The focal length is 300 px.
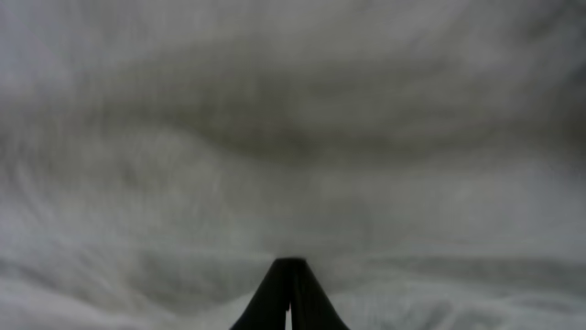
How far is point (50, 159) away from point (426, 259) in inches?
5.39

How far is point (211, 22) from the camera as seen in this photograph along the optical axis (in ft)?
0.289

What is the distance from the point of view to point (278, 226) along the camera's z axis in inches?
4.06

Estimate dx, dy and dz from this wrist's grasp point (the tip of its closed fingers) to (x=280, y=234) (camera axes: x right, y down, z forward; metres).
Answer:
(-0.003, -0.010, 0.009)

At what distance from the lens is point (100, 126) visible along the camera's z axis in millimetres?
101

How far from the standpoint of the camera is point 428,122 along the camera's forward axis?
0.288 ft

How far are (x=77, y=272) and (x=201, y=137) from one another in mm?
83

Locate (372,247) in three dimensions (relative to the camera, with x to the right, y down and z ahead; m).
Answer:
(0.028, 0.028, 0.101)

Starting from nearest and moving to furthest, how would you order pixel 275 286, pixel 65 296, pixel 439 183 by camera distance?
pixel 275 286
pixel 439 183
pixel 65 296

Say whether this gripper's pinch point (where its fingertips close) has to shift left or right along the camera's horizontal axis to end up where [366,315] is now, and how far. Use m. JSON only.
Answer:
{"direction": "right", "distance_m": 0.029}

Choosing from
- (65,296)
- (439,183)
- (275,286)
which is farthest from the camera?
(65,296)

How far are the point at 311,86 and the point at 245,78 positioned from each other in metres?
0.020

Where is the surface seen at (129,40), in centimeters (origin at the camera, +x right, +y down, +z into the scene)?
(-5.0, -3.9, 9.2)

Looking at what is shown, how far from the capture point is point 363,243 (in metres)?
0.101

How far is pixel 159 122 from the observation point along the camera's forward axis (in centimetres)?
9.8

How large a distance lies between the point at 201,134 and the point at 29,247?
9.2 cm

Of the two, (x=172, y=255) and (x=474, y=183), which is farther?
(x=172, y=255)

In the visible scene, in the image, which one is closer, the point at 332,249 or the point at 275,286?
the point at 275,286

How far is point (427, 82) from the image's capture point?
8.5 centimetres

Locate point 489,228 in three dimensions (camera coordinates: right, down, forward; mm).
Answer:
(64, 21, 94)

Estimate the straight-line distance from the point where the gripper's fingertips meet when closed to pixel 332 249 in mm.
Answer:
18

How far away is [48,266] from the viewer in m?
0.123

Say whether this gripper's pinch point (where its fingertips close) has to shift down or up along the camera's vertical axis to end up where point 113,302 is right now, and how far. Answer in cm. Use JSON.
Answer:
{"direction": "down", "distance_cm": 2.3}

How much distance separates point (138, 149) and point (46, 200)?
4.6 centimetres

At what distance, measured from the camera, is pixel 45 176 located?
10.9 centimetres

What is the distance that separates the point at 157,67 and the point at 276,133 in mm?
43
